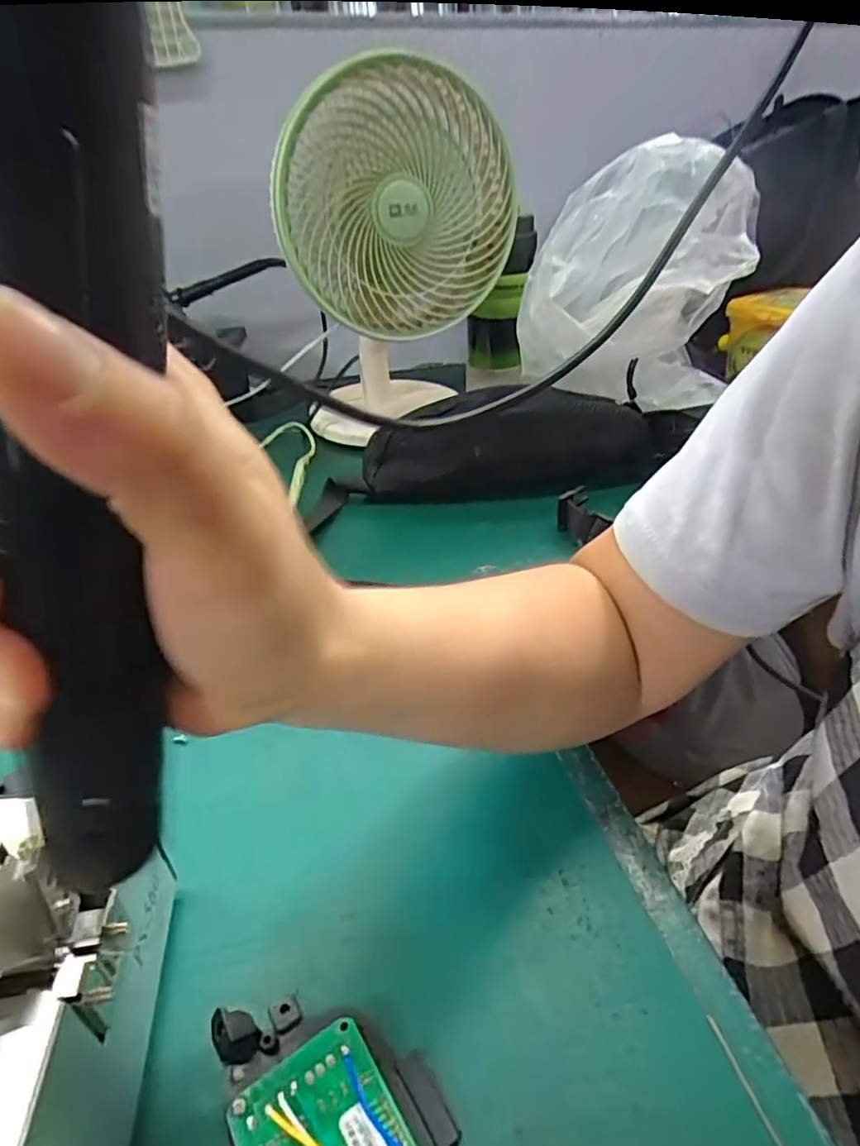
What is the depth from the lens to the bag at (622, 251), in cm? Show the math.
Edge pixels: (653, 137), (653, 411)
Actual span across the line of sight: about 27.3 cm
Span in the image = 411 - 137 = 274 px
Focal length: about 620 px
Depth = focal length * actual span / span in the image = 620 * 27.3 / 274 = 61.8 cm
